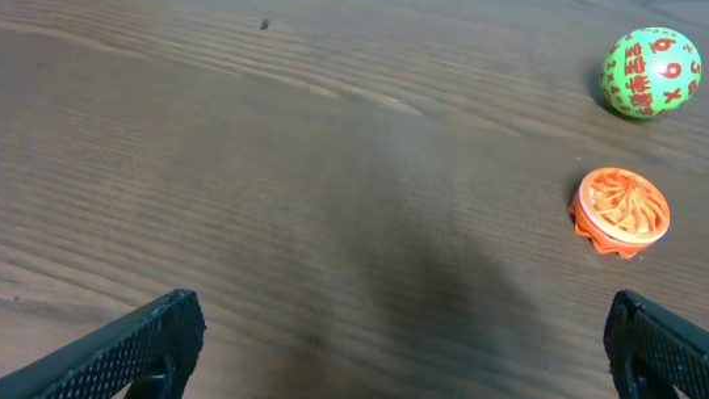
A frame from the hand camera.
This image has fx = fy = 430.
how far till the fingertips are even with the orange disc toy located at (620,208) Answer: About 13.7 cm, forward only.
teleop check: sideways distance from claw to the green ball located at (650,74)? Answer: It comes to 17.4 cm right.
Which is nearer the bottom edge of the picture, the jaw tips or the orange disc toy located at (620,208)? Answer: The jaw tips are nearer the bottom of the picture than the orange disc toy located at (620,208).
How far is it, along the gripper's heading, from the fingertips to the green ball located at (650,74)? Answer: Close to 21.8 cm.
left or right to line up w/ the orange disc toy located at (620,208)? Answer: Confirmed: right.
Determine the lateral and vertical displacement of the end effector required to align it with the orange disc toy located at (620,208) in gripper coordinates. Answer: You'd move 12.8 cm right and 5.8 cm down.
